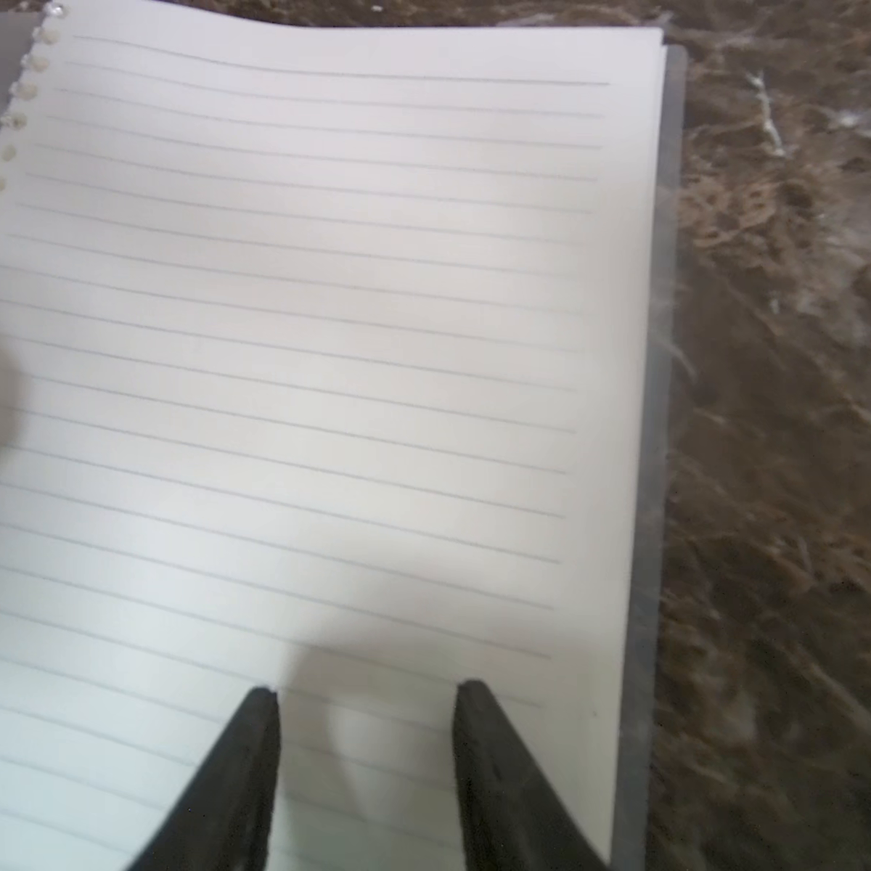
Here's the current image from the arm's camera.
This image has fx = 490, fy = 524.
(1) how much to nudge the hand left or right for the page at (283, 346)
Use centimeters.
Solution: 2.1 centimeters left.
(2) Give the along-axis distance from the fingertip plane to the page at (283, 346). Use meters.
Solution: 0.053 meters.
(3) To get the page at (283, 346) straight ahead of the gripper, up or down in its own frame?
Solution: Up.
